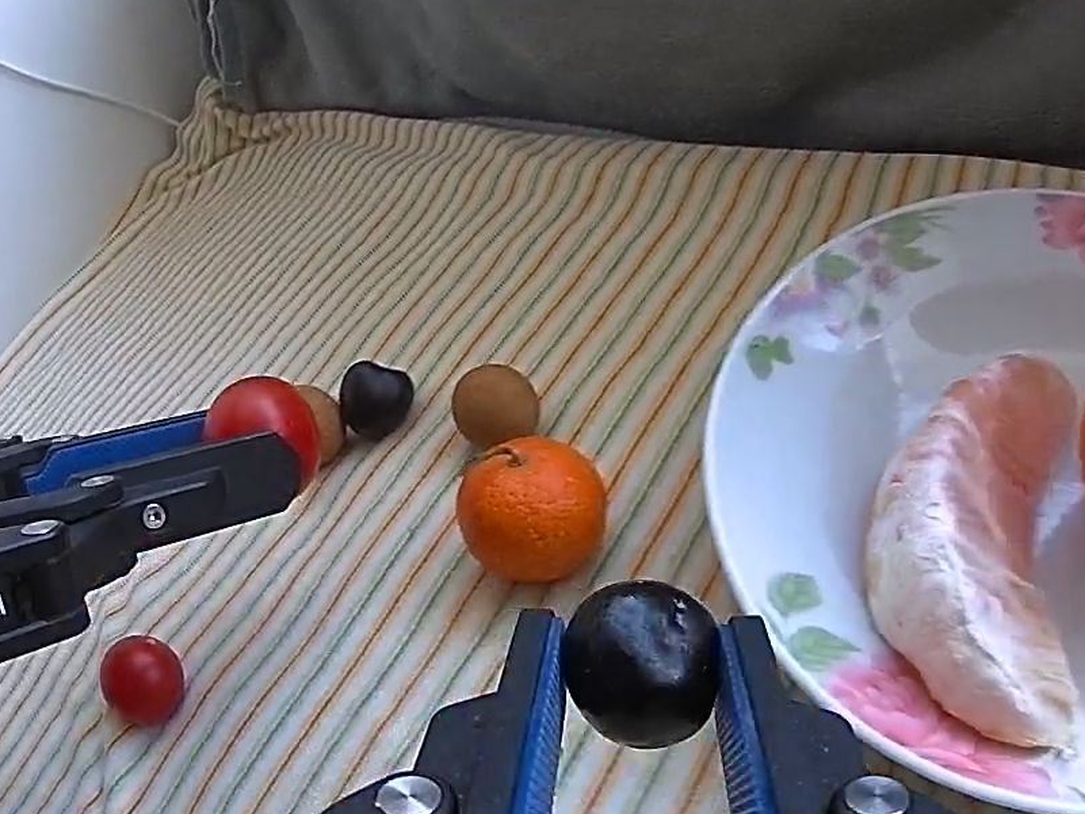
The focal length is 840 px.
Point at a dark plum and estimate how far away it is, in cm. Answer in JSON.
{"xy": [640, 664], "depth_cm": 10.8}
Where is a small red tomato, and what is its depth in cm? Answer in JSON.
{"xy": [141, 680], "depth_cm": 18.9}
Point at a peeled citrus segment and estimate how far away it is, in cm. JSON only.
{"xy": [978, 551], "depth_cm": 14.8}
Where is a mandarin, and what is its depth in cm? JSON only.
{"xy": [531, 508], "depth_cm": 19.2}
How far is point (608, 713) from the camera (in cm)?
11.0
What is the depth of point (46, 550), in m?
0.11
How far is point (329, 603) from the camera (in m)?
0.22
